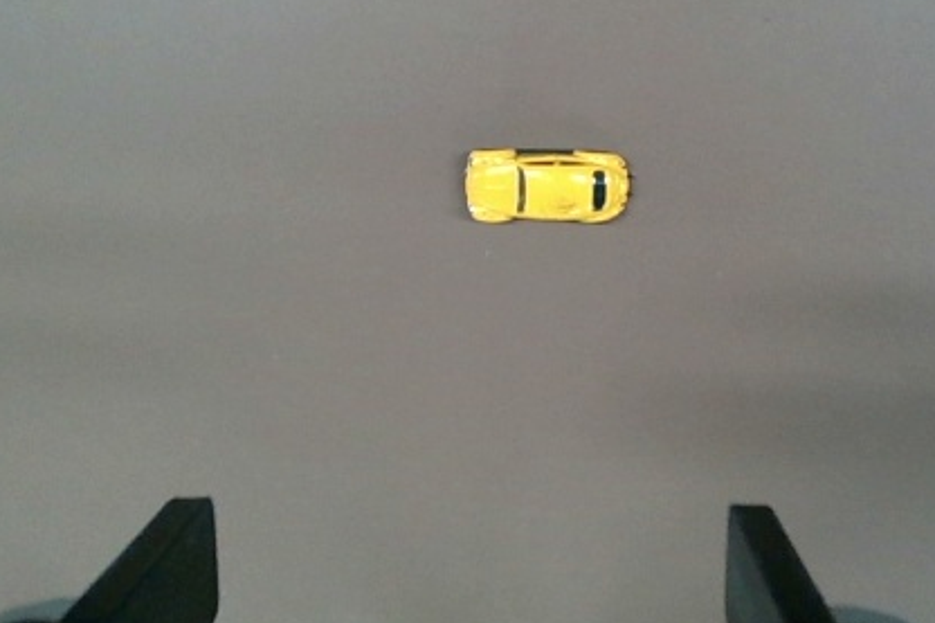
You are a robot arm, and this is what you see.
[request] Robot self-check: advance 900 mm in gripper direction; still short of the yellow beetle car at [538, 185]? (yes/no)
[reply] no
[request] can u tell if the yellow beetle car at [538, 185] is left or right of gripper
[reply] Aligning the TCP with the yellow beetle car at [538, 185] requires a shift to the right.
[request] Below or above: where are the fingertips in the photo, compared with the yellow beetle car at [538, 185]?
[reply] In the photo, the fingertips are below the yellow beetle car at [538, 185].
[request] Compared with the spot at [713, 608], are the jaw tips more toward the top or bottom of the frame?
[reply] The jaw tips are nearer the top of the frame than the spot at [713, 608].
